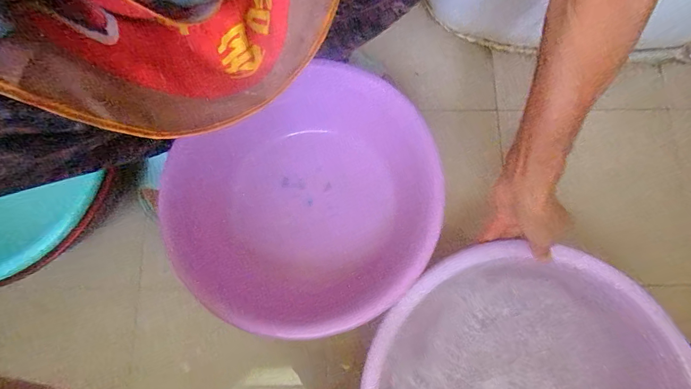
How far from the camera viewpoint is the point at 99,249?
0.56 metres

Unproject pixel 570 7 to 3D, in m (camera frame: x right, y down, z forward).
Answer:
(0.170, -0.141, 0.267)

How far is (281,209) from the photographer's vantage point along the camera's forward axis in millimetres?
564

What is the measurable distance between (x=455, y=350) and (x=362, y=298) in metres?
0.13

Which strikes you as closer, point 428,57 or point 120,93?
point 120,93

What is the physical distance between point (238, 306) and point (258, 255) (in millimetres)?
84

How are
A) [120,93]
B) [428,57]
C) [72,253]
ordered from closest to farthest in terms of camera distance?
[120,93]
[72,253]
[428,57]

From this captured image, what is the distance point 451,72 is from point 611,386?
1.693 ft

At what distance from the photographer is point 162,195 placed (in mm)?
473

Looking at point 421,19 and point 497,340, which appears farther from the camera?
point 421,19

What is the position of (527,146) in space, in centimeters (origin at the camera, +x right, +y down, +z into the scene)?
(17.5, -4.6, 34.0)

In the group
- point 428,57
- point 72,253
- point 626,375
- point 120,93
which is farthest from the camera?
point 428,57

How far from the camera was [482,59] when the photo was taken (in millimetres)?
647

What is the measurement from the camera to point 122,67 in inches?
10.27

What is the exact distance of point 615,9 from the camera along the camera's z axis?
24.8 cm

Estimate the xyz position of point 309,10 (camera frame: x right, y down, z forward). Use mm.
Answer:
(-27, -135, 260)

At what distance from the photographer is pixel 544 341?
0.44 meters

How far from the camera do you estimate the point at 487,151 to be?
616mm

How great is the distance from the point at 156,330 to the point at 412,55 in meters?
0.64

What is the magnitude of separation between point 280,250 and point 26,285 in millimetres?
370

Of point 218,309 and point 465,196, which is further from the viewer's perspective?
point 465,196

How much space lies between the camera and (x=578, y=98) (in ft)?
0.97

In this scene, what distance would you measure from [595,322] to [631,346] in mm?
44
